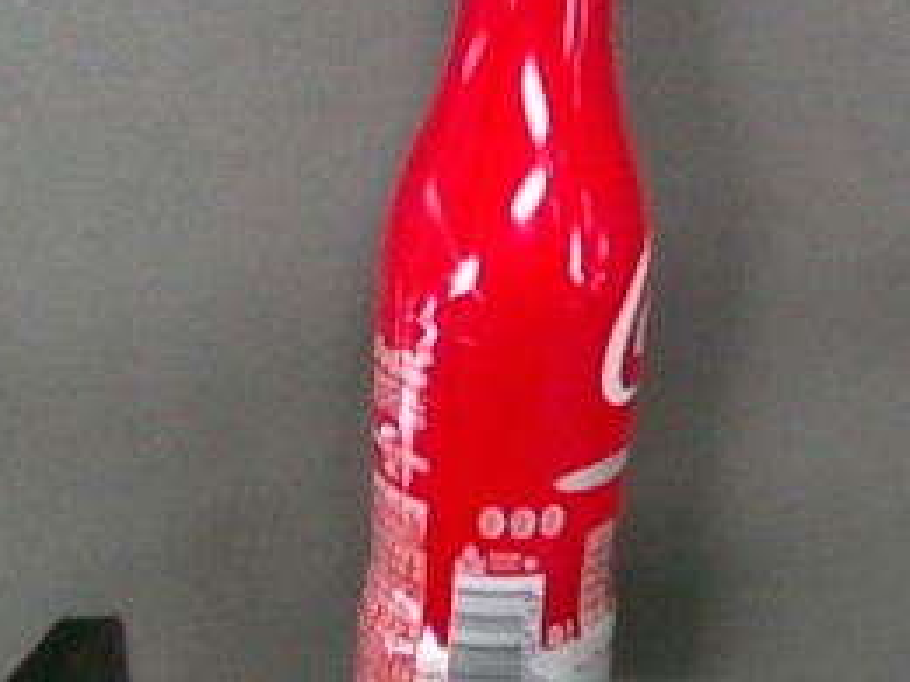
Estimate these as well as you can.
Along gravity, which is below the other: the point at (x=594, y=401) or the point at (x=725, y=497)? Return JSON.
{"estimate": "point at (x=725, y=497)"}

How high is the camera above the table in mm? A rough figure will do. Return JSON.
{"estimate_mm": 277}

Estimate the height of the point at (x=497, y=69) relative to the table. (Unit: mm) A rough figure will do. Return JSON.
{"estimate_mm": 37}

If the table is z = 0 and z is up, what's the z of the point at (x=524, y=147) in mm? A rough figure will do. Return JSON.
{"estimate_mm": 41}

